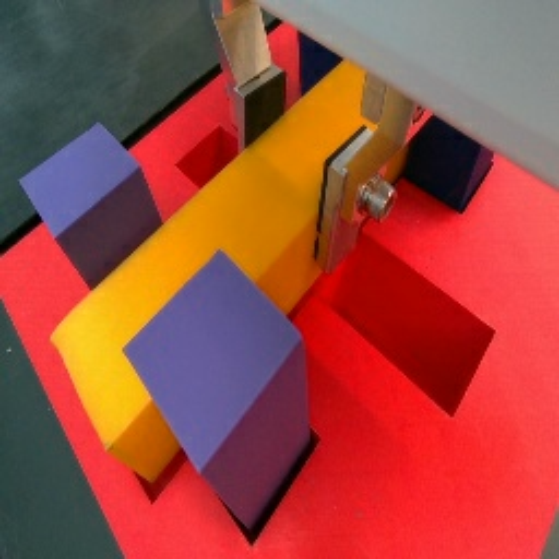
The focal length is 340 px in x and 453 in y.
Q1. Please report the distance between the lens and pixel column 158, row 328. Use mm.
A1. 81 mm

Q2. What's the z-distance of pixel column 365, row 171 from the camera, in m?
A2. 0.105 m

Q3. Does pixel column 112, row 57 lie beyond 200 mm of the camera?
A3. yes

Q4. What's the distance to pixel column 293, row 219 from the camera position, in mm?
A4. 121 mm

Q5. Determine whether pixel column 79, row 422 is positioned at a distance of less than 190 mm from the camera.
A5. yes

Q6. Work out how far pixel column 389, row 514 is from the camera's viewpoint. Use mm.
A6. 105 mm

